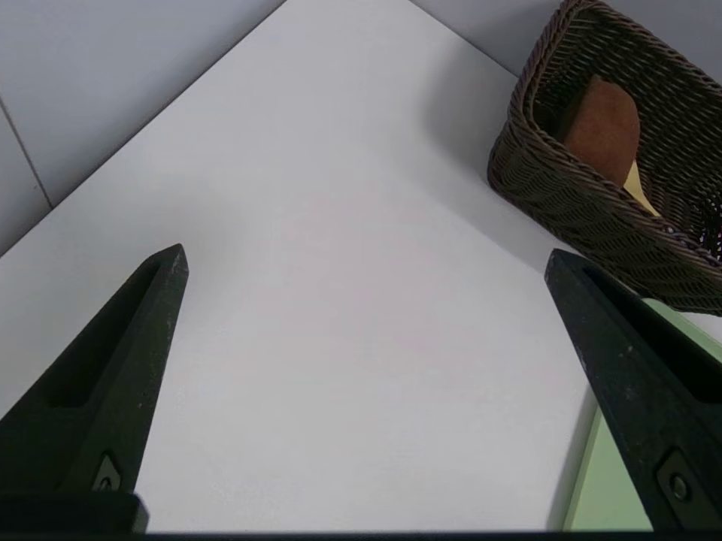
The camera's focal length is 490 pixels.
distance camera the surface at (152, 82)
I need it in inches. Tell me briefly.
About 14.4 inches.

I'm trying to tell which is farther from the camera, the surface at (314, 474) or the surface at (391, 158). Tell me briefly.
The more distant is the surface at (391, 158).

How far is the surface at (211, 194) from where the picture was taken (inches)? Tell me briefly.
It's about 14.3 inches away.

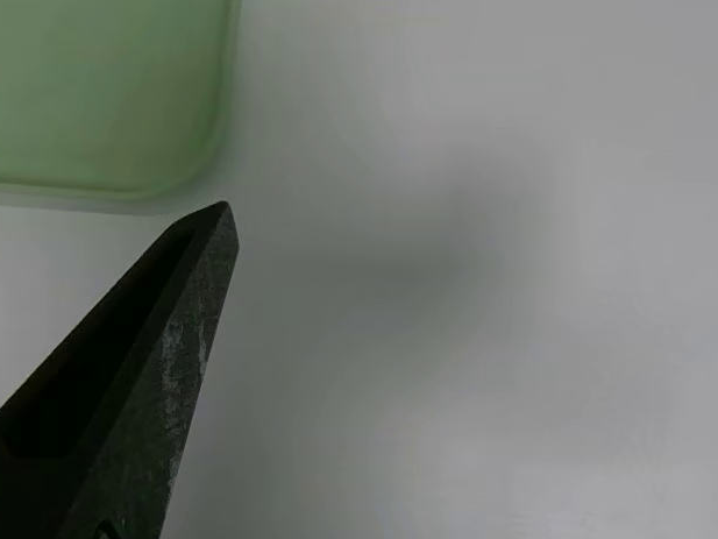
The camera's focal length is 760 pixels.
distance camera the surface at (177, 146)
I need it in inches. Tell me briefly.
About 11.4 inches.

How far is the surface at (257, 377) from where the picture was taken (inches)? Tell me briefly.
It's about 11.0 inches away.

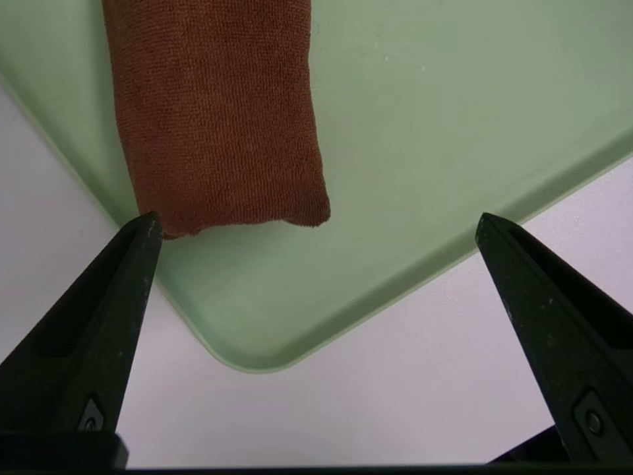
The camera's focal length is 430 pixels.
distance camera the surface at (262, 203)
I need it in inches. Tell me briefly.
About 6.4 inches.

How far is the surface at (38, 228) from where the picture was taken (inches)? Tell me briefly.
It's about 8.1 inches away.

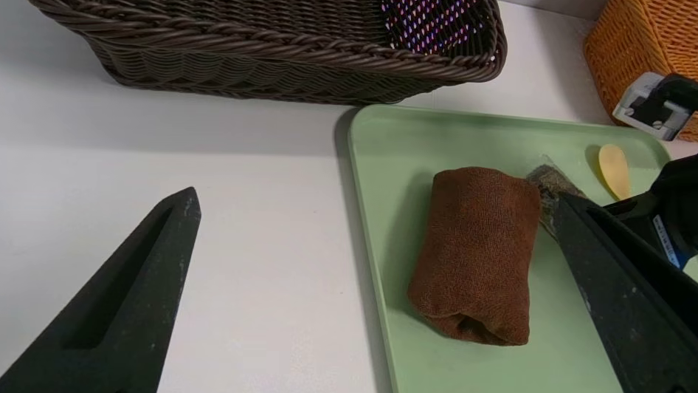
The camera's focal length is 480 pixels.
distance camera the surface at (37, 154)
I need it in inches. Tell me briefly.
About 11.3 inches.

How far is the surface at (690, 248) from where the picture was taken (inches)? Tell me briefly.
It's about 12.8 inches away.

